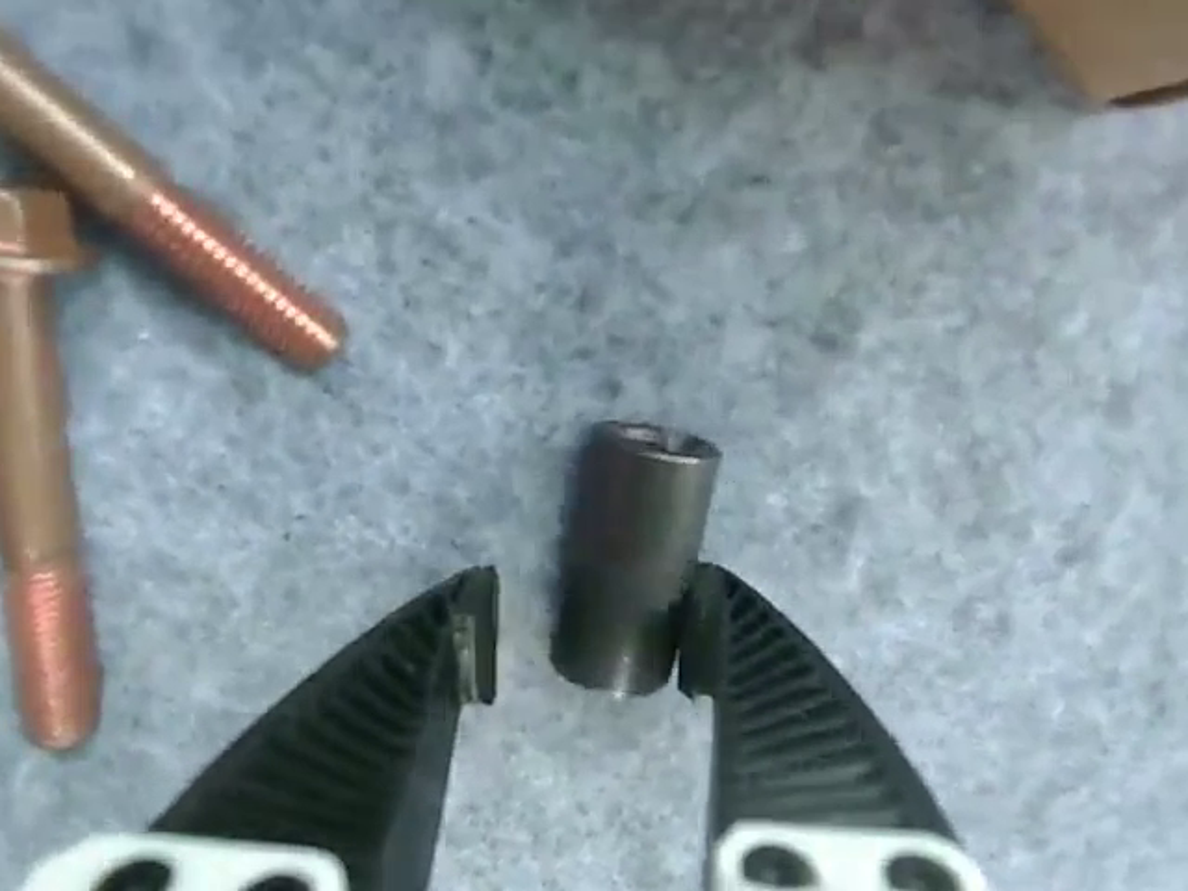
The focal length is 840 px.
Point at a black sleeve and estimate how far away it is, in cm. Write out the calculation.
Pixel: (635, 546)
Endpoints: (597, 688), (654, 425)
Span in the image = √((654 - 597)² + (688 - 425)²) = 269 px
Actual span ≈ 3.6 cm
Distance = focal length · actual span / span in the image = 840 · 3.6 / 269 = 11.2 cm
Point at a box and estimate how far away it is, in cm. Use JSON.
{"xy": [1114, 38], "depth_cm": 9.9}
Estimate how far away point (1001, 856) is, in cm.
14.3
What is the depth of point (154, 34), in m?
0.098
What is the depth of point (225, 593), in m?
0.114
